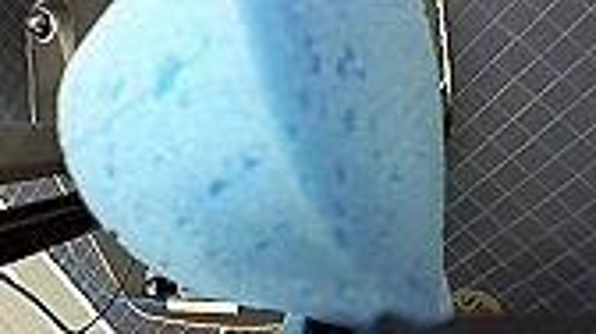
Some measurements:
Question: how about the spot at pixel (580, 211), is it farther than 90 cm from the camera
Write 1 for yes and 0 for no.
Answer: 0

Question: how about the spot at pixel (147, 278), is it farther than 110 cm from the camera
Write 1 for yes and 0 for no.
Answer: 0

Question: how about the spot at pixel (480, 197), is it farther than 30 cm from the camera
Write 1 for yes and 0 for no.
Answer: 1

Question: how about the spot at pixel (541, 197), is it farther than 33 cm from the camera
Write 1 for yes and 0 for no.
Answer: 1

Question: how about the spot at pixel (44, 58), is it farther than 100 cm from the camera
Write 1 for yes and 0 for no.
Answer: 0

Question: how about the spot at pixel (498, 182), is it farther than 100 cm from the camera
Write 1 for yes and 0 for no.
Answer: 0

